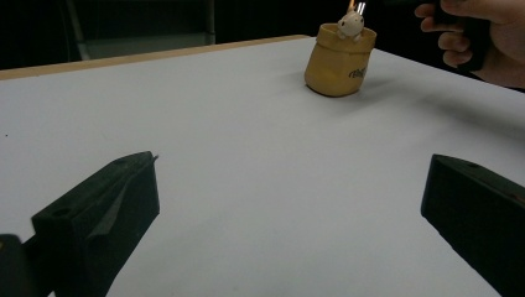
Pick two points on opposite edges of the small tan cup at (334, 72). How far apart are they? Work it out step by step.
True size ≈ 7.4 cm
Opposite edges: (327, 95), (347, 37)
Size in the image = √((347 − 327)² + (95 − 37)²) = 61 px
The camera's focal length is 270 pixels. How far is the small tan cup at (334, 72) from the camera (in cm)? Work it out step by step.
Distance from the camera = focal length × true size / size in the image = 270 × 7.4 / 61 = 32.8 cm
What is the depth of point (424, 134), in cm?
30.3
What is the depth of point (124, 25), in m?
1.503
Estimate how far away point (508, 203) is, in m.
0.063
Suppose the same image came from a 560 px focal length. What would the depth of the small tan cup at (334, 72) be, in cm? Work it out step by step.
Distance from the camera = focal length × true size / size in the image = 560 × 7.4 / 61 = 67.9 cm
